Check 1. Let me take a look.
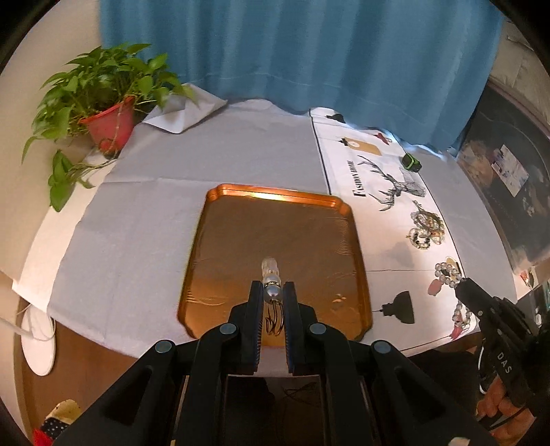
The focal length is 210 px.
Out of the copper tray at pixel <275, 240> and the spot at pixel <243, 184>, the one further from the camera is the spot at pixel <243, 184>.
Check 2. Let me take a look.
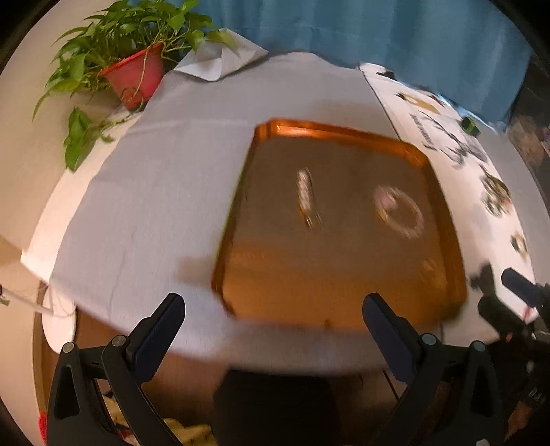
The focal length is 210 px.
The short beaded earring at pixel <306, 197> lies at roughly 22 centimetres from the camera.
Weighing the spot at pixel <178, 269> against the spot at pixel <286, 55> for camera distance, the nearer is the spot at pixel <178, 269>.
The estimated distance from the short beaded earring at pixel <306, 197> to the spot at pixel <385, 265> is 11 centimetres.
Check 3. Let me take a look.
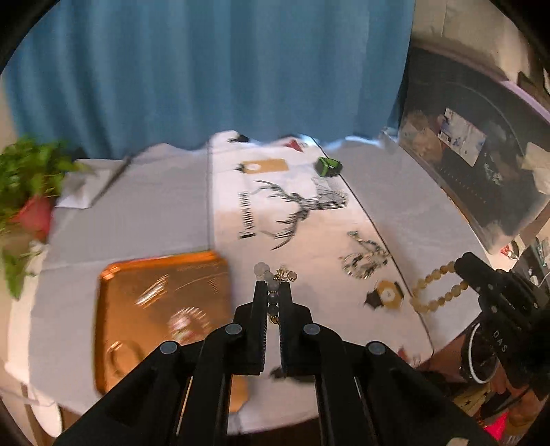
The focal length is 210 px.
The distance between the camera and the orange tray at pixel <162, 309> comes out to 28 centimetres.
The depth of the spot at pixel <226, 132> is 59 centimetres.
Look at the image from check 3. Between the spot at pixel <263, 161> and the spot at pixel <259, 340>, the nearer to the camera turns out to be the spot at pixel <259, 340>.
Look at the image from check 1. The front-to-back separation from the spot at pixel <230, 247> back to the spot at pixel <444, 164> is 29 centimetres.
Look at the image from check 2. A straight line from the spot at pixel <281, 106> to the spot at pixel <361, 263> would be 28 centimetres long.
